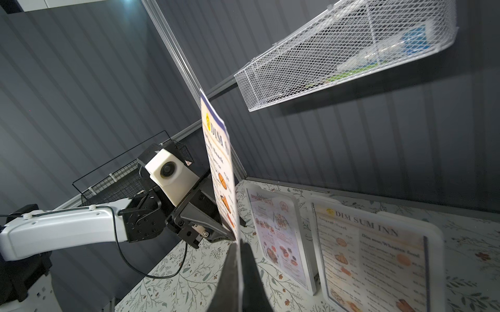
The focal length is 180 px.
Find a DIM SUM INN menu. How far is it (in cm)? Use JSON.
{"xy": [381, 252], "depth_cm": 23.9}
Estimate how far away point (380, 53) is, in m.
0.27
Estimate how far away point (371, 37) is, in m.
0.27
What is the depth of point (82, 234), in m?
0.30
